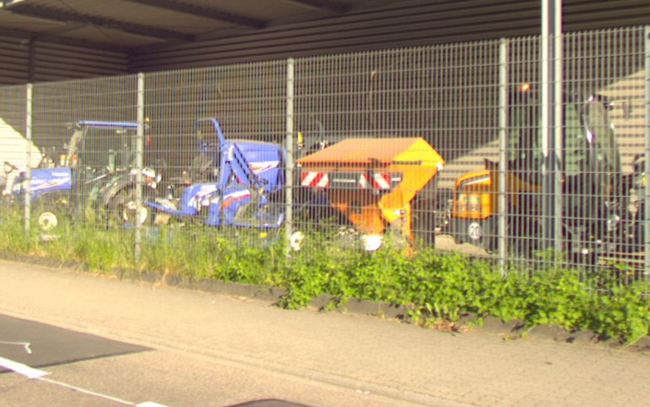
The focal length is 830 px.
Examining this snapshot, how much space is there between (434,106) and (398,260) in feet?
33.8

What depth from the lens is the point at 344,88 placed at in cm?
1980

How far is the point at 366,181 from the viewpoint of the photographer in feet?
35.6

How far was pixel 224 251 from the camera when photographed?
10.2 metres

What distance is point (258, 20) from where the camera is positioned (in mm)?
21055

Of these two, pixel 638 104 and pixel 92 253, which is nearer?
pixel 638 104

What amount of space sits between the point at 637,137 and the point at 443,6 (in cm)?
1131

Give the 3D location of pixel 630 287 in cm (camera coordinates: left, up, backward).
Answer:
(-249, -66, -741)

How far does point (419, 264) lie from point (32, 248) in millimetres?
6027

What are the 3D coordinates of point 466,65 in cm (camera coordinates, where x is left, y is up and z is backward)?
(-293, 285, -1808)

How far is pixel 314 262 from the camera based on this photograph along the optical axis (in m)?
9.16

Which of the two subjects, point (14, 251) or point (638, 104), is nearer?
point (638, 104)

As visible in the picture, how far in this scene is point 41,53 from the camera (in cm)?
2137

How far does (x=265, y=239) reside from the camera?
943 centimetres

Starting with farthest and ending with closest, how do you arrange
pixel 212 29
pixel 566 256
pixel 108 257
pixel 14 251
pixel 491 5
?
1. pixel 212 29
2. pixel 491 5
3. pixel 14 251
4. pixel 108 257
5. pixel 566 256

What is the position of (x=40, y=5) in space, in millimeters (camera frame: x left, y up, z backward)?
(6504, 4386, -18177)

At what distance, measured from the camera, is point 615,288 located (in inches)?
317

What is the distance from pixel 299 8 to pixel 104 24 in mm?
4826

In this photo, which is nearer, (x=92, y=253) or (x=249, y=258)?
(x=249, y=258)

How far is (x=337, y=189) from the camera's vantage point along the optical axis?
11.3m

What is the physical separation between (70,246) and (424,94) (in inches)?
375

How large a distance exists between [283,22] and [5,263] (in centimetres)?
1150

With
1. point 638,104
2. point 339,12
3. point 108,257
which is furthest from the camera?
point 339,12
